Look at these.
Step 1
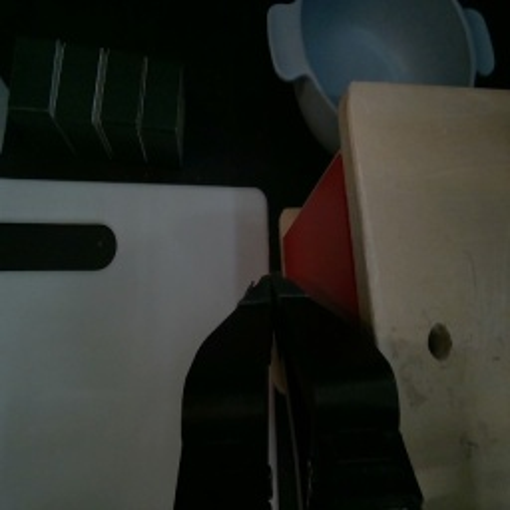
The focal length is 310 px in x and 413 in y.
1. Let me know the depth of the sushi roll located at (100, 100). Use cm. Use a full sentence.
The camera is separated from the sushi roll located at (100, 100) by 16.9 centimeters.
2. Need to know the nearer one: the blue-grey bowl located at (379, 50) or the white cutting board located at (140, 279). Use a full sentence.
Of the blue-grey bowl located at (379, 50) and the white cutting board located at (140, 279), the camera is closer to the white cutting board.
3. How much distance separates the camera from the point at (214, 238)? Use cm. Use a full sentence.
Relative to the camera, the point at (214, 238) sits at a depth of 20.0 centimeters.
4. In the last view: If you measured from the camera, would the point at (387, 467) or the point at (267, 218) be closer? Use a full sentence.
Depth-wise, of the point at (387, 467) and the point at (267, 218), the nearer is the point at (387, 467).
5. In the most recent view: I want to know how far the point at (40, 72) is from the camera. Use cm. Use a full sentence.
Seen from the camera, the point at (40, 72) lies at a depth of 16.5 centimeters.
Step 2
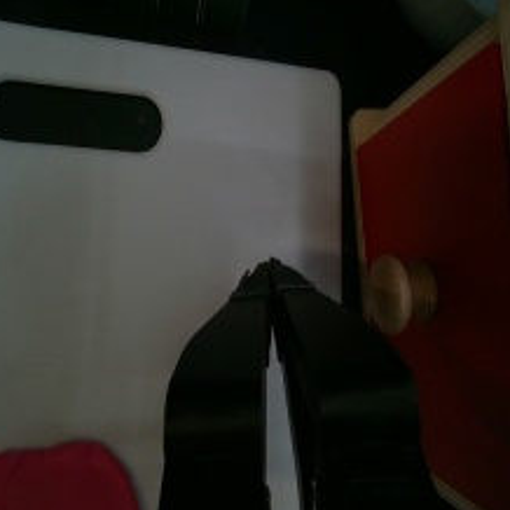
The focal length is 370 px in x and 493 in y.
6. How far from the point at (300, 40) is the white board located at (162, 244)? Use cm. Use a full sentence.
The vector from the white board located at (162, 244) to the point at (300, 40) has a length of 11.0 centimeters.
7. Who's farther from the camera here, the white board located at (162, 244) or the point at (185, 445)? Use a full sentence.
Given the white board located at (162, 244) and the point at (185, 445), the farther one from the lens is the white board located at (162, 244).
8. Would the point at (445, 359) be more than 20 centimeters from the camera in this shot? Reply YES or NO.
NO.
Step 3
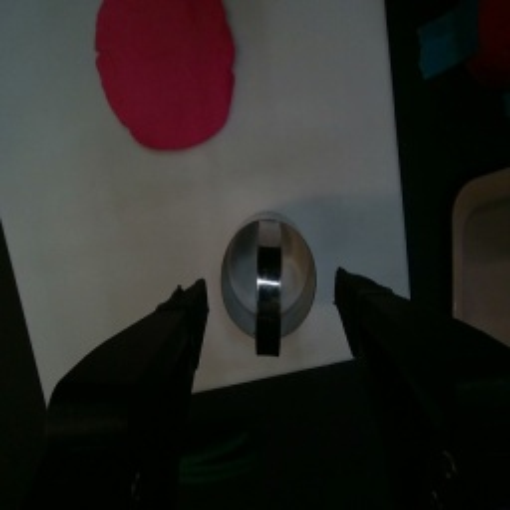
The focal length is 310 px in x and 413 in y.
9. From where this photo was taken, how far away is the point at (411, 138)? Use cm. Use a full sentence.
From the lens, the point at (411, 138) is about 19.7 centimeters away.
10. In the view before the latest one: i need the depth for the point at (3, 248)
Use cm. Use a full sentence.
The range from the camera to the point at (3, 248) is 16.1 centimeters.
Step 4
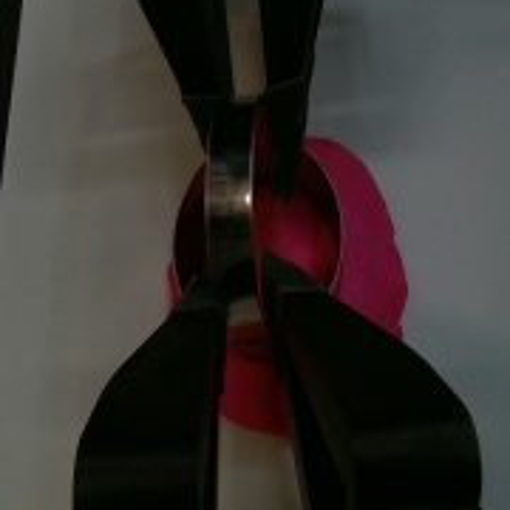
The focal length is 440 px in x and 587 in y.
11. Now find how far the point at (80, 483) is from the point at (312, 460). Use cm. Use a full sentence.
The segment joining the point at (312, 460) and the point at (80, 483) has a length of 6.2 centimeters.
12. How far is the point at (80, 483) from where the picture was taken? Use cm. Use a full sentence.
From where the picture was taken, the point at (80, 483) is about 6.9 centimeters away.
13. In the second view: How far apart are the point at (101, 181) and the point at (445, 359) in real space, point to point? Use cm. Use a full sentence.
The actual distance between the point at (101, 181) and the point at (445, 359) is close to 15.9 centimeters.
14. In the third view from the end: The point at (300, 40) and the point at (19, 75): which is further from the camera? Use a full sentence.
Seen from the camera, of the point at (300, 40) and the point at (19, 75) the further one is the point at (300, 40).
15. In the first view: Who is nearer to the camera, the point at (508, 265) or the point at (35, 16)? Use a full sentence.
Measured from the camera, the closer of the point at (508, 265) and the point at (35, 16) is the point at (508, 265).
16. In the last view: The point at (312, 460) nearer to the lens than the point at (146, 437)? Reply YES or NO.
NO.
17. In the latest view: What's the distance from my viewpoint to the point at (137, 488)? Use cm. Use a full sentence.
The estimated depth of the point at (137, 488) from the camera is 6.9 centimeters.
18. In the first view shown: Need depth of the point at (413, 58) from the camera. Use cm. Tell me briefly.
The camera depth at the point at (413, 58) is 23.4 centimeters.
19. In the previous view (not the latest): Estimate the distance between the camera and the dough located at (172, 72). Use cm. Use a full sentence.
The estimated depth of the dough located at (172, 72) from the camera is 19.4 centimeters.
